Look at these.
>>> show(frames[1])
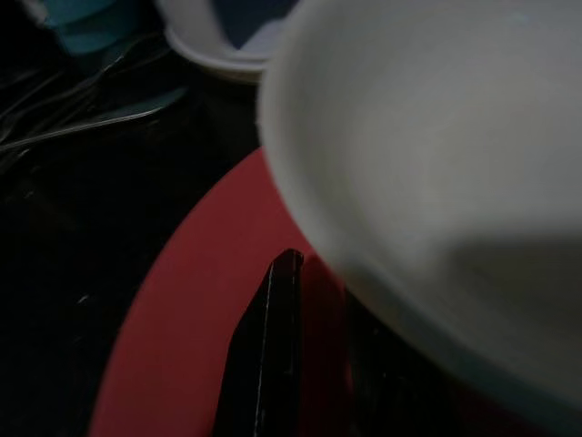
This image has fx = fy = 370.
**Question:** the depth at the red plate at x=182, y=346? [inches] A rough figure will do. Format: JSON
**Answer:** {"estimate_in": 4}

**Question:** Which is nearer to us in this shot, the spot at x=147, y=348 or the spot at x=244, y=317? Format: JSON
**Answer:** {"estimate": "spot at x=244, y=317"}

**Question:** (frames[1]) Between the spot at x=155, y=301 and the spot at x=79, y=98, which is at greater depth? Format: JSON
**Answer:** {"estimate": "spot at x=79, y=98"}

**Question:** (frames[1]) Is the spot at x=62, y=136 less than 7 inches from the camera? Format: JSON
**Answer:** {"estimate": false}

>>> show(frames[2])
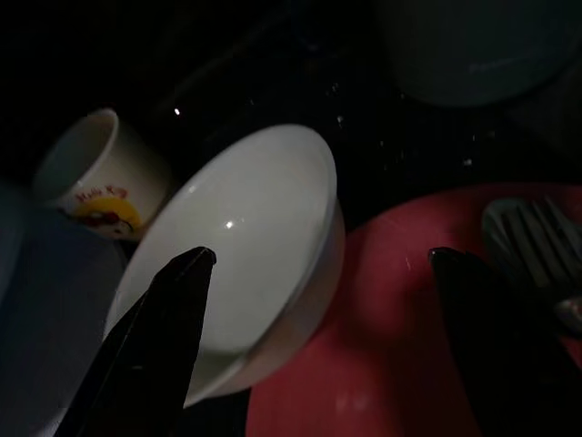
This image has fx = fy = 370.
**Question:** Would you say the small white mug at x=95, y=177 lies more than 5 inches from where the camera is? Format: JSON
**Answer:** {"estimate": true}

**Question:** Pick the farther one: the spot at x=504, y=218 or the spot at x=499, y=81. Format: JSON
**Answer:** {"estimate": "spot at x=499, y=81"}

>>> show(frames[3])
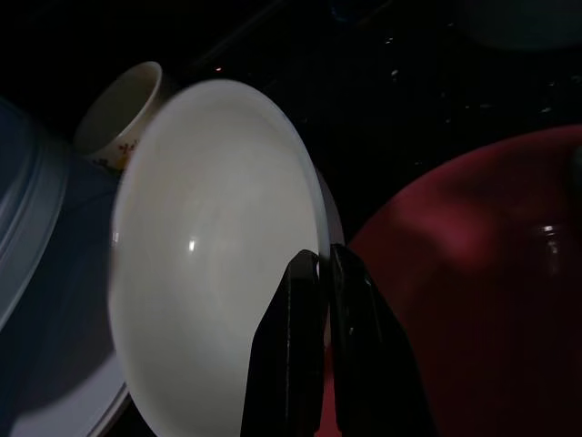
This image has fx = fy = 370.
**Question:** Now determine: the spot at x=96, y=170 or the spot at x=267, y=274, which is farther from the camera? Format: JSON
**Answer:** {"estimate": "spot at x=96, y=170"}

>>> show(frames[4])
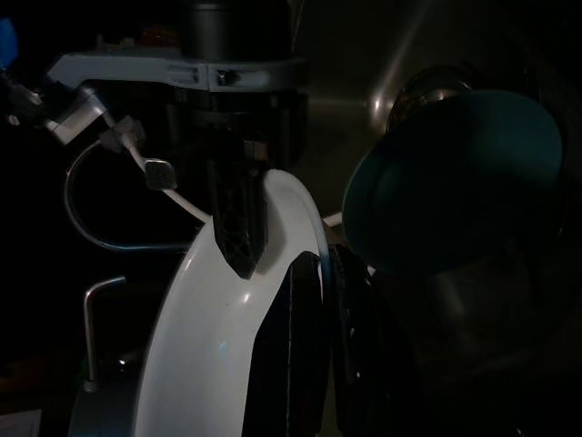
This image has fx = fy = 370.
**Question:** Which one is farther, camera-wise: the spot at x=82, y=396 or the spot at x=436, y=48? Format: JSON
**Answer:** {"estimate": "spot at x=436, y=48"}

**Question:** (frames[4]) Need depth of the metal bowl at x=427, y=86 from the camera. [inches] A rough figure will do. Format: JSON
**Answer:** {"estimate_in": 18}

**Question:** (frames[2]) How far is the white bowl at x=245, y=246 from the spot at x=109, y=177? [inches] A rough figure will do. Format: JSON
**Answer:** {"estimate_in": 4}

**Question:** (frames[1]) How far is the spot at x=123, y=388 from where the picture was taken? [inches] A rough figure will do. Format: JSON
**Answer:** {"estimate_in": 4}

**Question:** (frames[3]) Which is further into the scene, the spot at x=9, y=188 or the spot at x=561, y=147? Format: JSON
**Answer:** {"estimate": "spot at x=9, y=188"}

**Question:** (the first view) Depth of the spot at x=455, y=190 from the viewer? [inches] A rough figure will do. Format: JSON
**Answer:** {"estimate_in": 4}

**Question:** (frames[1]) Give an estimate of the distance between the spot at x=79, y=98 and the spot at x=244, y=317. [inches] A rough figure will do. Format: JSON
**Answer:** {"estimate_in": 10}

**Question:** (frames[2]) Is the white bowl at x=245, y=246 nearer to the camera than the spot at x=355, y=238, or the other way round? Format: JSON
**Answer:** {"estimate": "spot at x=355, y=238"}

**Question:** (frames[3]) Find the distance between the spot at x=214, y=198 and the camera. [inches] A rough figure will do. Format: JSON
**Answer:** {"estimate_in": 7}

